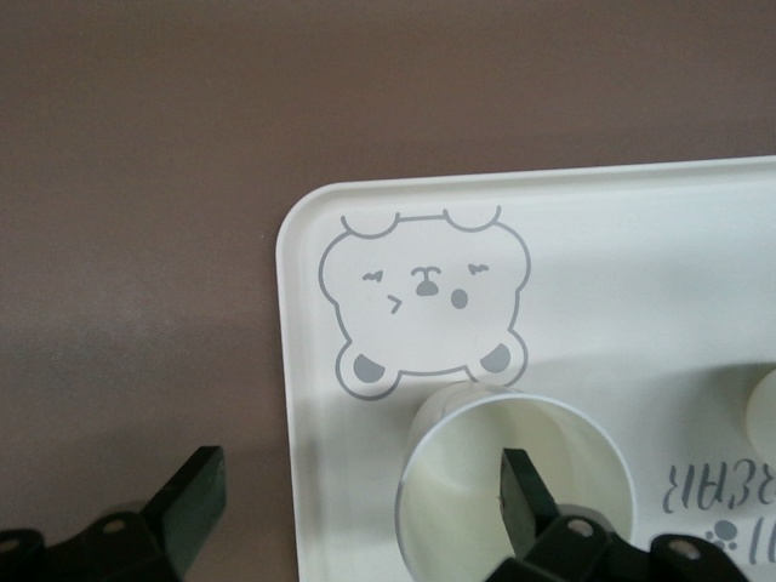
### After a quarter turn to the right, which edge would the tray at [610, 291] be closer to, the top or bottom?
bottom

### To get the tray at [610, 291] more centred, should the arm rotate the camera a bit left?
no

